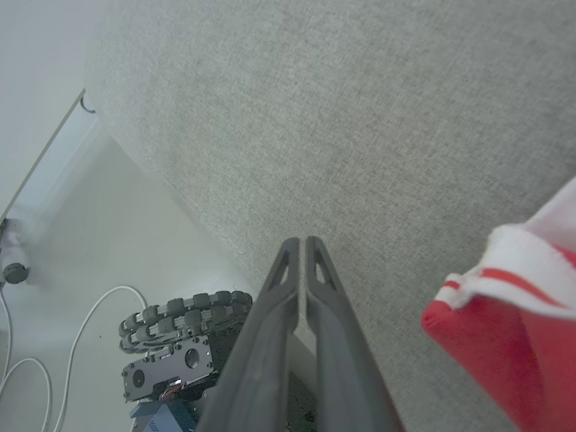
* **range to the spot at column 389, row 113:** 14.1 centimetres
* **depth reading for the spot at column 488, row 109:** 11.7 centimetres
* **the spot at column 549, row 158 depth (from camera):** 10.1 centimetres
